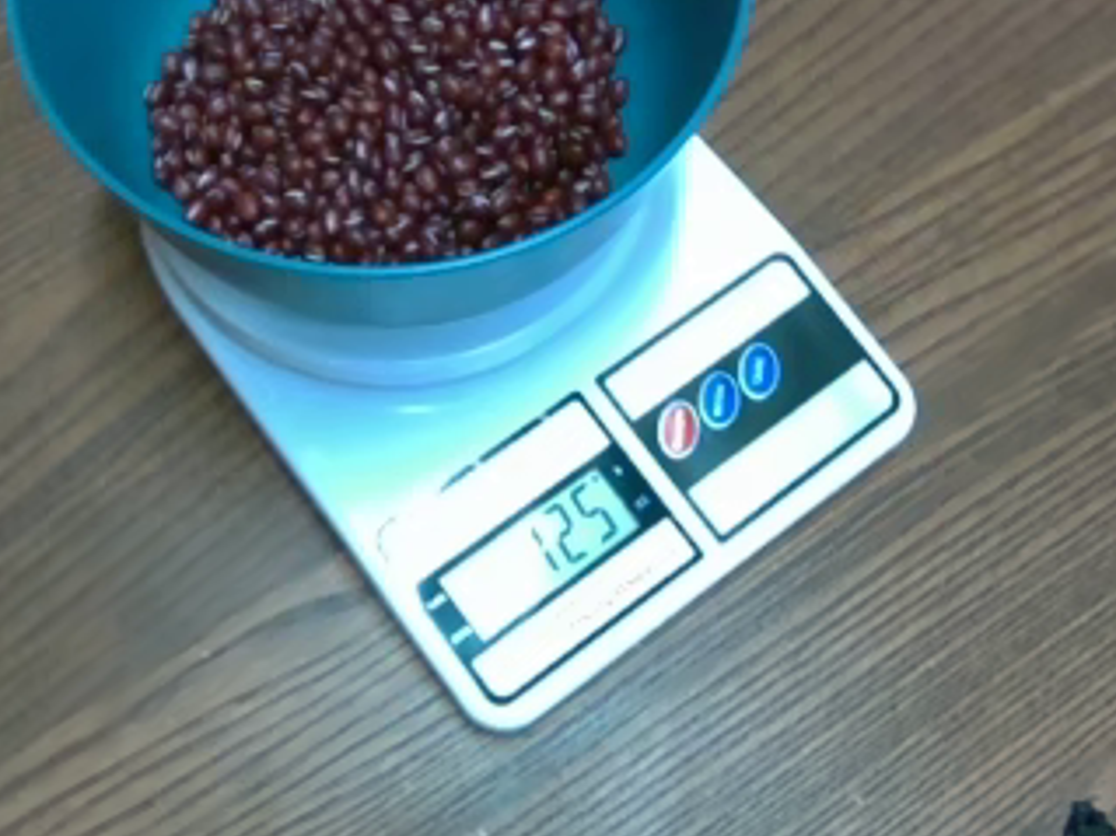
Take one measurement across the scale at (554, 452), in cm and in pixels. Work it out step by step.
True size ≈ 15.0 cm
Opposite edges: (313, 497), (743, 190)
Size in the image = √((743 - 313)² + (497 - 190)²) = 528 px
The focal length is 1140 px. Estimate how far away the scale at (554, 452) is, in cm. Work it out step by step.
Depth = focal length · true size / size in the image = 1140 · 15.0 / 528 = 32.4 cm
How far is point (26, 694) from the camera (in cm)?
30.0
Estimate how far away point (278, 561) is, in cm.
31.3
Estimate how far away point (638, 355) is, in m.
0.311
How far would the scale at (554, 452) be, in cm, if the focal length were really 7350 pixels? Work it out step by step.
Depth = focal length · true size / size in the image = 7350 · 15.0 / 528 = 208.8 cm
